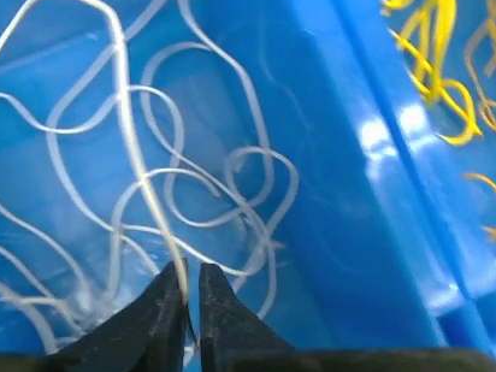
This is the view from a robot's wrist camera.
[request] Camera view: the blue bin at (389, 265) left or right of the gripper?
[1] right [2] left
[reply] [1] right
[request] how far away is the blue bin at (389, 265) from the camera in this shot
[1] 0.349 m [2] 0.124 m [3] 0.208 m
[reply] [2] 0.124 m
